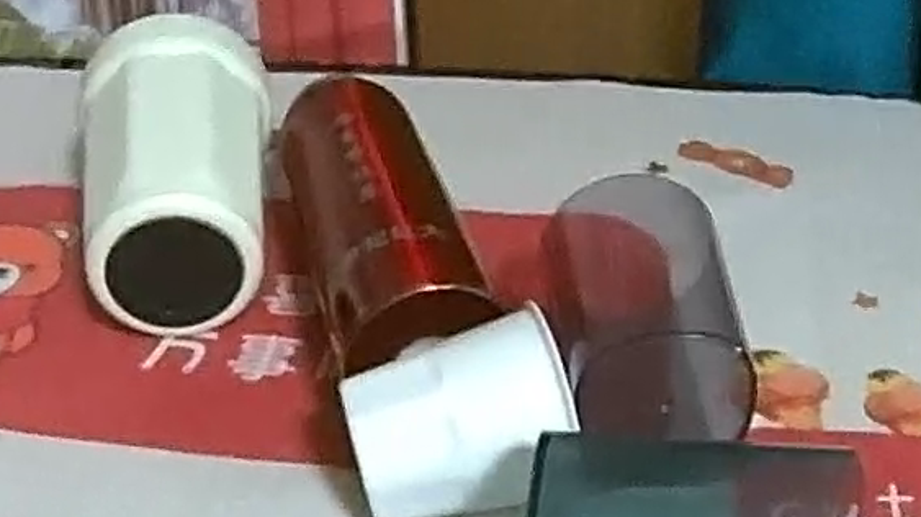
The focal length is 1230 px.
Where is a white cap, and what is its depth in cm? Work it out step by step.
Location: (170, 87)
Opposite edges: (84, 175), (262, 175)
Size in pixels = 262 - 84 = 178 px
Real size: about 7.2 cm
Depth = focal length * real size / size in pixels = 1230 * 7.2 / 178 = 49.8 cm
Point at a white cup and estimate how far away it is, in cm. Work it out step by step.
Location: (452, 419)
Opposite edges: (353, 450), (570, 393)
Size in pixels = sqrt((570 - 353)^2 + (450 - 393)^2) = 224 px
Real size: about 6.8 cm
Depth = focal length * real size / size in pixels = 1230 * 6.8 / 224 = 37.3 cm
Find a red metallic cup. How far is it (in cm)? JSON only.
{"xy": [388, 257], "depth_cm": 42.7}
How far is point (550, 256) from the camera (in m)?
0.455
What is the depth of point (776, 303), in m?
0.477
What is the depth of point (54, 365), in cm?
48.8
